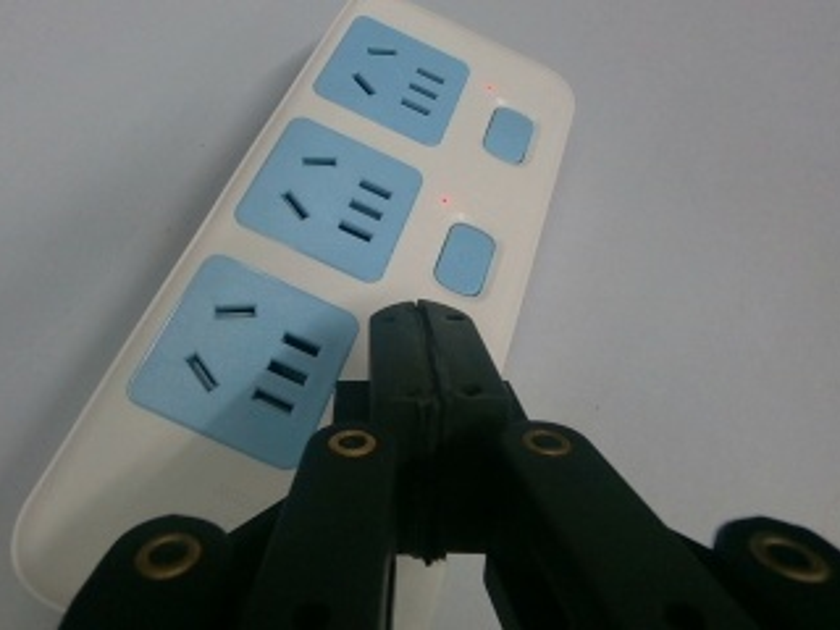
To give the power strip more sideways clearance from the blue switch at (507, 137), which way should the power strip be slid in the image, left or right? Left.
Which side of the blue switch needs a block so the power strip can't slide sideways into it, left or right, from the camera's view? Left.
